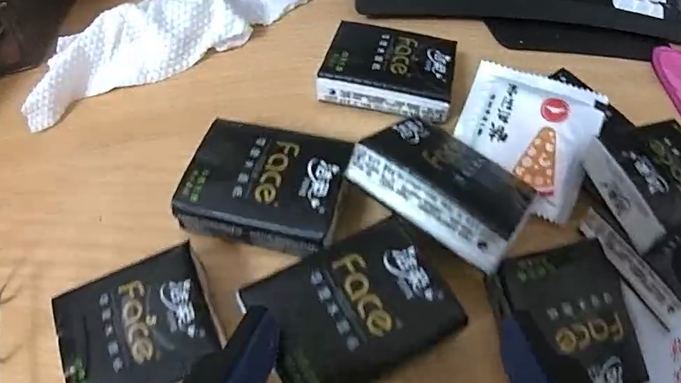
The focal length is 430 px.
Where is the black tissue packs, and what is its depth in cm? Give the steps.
Position in the image: (353, 317)
Edge pixels: (322, 249), (387, 375)
Apparent size = sqrt((387 - 322)^2 + (375 - 249)^2) = 142 px
True size ≈ 4.6 cm
Depth = focal length * true size / apparent size = 430 * 4.6 / 142 = 13.9 cm
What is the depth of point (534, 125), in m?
0.183
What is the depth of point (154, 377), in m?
0.111
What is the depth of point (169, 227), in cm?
16.1
